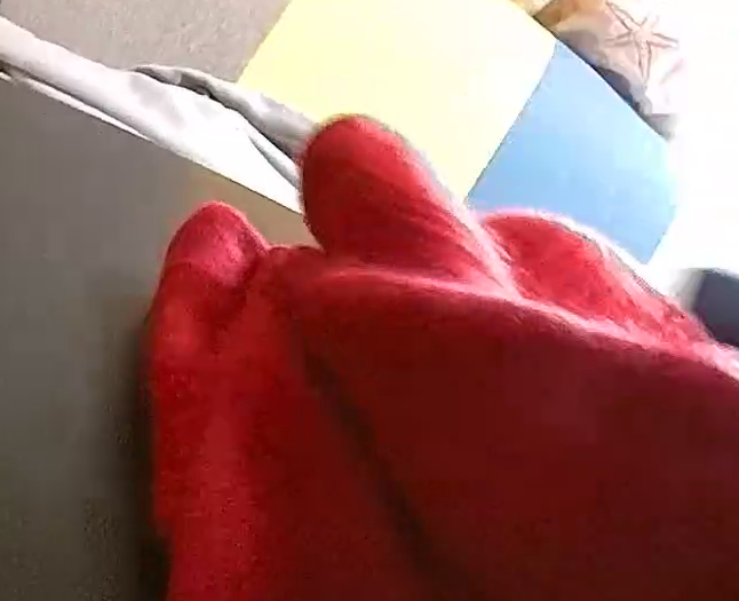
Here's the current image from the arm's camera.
what is distance of the spot at [592, 57] to the camera 115.2 centimetres
how far the spot at [435, 12] from the spot at [39, 53] 55.7 centimetres
Work out whether the spot at [523, 139] or the spot at [428, 473] is the more distant one. The spot at [523, 139]
What's the camera depth reading for the spot at [500, 431]? 11.4 centimetres
What's the distance to the spot at [435, 12] from the camera position? 101.0 centimetres
Pick the farther one: the spot at [39, 53] or the spot at [5, 215]. The spot at [39, 53]
What distance separates the spot at [523, 139] from the spot at [592, 57]? 23.4 centimetres
